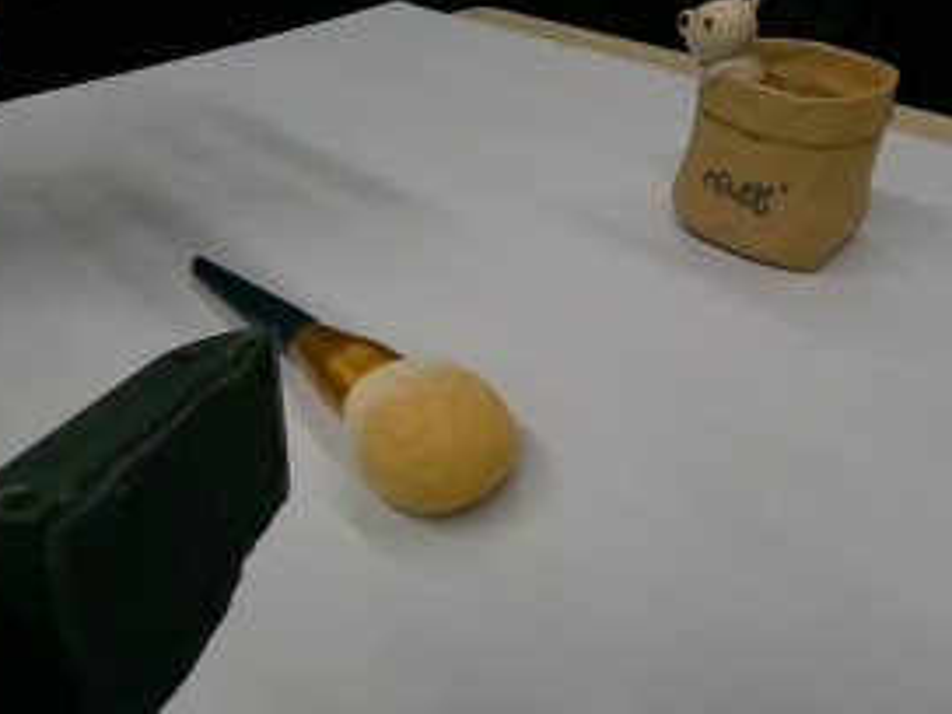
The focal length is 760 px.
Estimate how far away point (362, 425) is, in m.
0.214
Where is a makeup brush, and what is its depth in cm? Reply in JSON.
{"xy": [425, 414], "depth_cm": 21.1}
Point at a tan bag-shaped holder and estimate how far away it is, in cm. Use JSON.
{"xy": [771, 194], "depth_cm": 30.5}
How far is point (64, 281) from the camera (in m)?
0.325
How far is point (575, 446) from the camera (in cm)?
24.2
